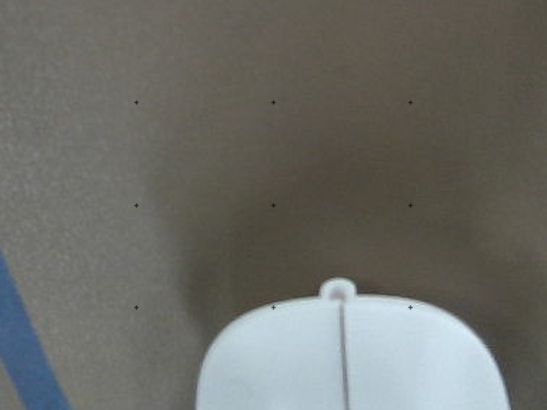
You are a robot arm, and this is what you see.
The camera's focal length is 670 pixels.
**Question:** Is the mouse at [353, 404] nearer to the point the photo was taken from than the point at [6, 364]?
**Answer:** yes

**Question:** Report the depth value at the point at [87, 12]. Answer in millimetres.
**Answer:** Approximately 107 millimeters.

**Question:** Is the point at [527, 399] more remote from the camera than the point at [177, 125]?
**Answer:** yes

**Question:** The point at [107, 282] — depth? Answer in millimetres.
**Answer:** About 136 millimeters.

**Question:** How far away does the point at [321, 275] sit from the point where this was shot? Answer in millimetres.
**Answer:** Roughly 131 millimeters.

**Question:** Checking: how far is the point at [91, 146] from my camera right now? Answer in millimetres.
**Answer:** About 120 millimeters from the camera.

